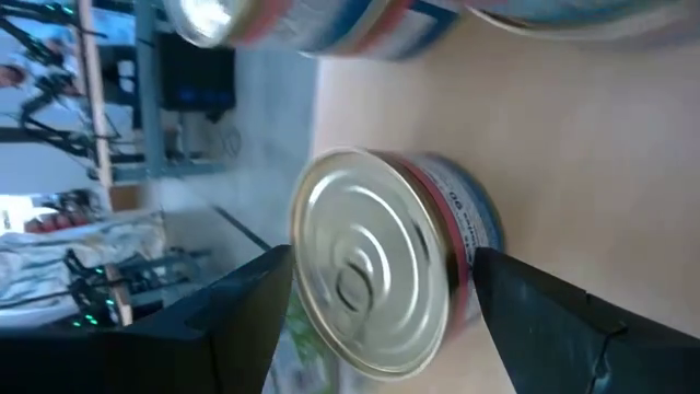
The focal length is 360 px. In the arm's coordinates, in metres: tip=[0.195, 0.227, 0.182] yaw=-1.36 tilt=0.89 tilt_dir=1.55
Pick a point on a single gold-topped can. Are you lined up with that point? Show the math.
Single gold-topped can: pixel (372, 263)
Going straight down, the gripper lands at: (402, 256)
Offset right in the picture ≈ -0.013 m
Offset up in the picture ≈ -0.005 m
Picture right, in the arm's axes = (cos(yaw), sin(yaw)) = (cos(-1.36), sin(-1.36)) = (0.209, -0.978)
Picture up, in the arm's axes = (-sin(yaw), cos(yaw)) = (0.978, 0.209)
Move = offset right · picture right + offset up · picture up = -0.013 · (0.209, -0.978) + (-0.005) · (0.978, 0.209) = (-0.008, 0.012) m
Target = tip + move = (0.195, 0.227) + (-0.008, 0.012) = (0.187, 0.239) m
Distance to move = √((-0.008)² + 0.012²) = 0.014 m
Lined up (within 0.02 m)? 0.014 < 0.02, so yes
